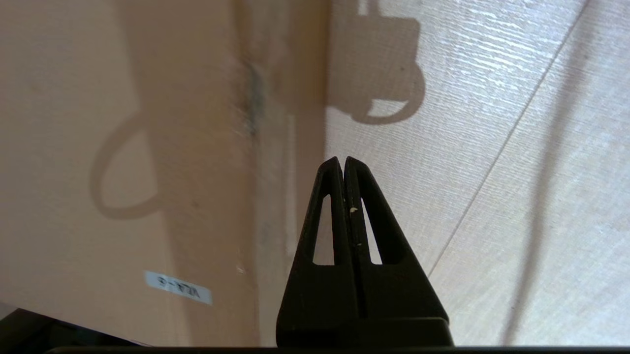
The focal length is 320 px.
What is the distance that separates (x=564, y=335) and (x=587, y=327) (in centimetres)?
2.1

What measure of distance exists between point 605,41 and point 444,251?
7.41 inches

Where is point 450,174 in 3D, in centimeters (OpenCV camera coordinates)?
(10.7, -0.3, 25.0)

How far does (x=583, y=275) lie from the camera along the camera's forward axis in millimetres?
263

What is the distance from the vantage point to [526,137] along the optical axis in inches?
8.73

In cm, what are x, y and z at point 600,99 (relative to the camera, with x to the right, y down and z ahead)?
(18.1, -5.1, 19.9)

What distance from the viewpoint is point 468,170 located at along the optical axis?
24.5 cm

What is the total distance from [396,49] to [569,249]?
0.214m

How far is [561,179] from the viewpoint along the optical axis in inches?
9.04

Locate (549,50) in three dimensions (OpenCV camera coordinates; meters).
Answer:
(0.145, -0.079, 0.193)

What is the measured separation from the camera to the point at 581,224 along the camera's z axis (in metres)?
0.243

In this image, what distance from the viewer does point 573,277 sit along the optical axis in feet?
0.875

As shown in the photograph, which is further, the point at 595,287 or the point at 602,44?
the point at 595,287

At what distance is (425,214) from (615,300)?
17.8 cm

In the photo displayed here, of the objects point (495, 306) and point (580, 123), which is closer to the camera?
point (580, 123)

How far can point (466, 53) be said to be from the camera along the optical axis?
205mm

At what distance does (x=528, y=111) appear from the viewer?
213 mm

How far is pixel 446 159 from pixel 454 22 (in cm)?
9.6

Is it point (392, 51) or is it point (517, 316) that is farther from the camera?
point (517, 316)

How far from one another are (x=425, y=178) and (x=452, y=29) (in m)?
0.111

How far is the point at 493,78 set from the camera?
0.209m
